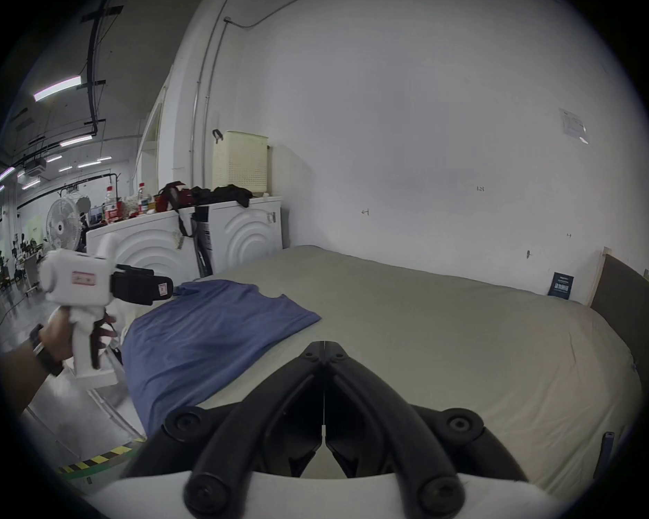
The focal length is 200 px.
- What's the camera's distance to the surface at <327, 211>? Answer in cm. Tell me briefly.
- In this image, the depth of the surface at <327, 211> is roughly 128.6 cm.
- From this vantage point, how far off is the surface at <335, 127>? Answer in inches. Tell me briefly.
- Relative to the camera, the surface at <335, 127> sits at a depth of 42.6 in.
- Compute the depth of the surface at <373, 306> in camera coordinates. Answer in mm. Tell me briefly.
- The estimated depth of the surface at <373, 306> from the camera is 634 mm.
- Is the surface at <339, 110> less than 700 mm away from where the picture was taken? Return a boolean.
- false
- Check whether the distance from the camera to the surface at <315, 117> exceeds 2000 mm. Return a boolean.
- false
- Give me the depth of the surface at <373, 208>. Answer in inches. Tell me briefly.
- Along the camera's viewing axis, the surface at <373, 208> is 43.3 in out.
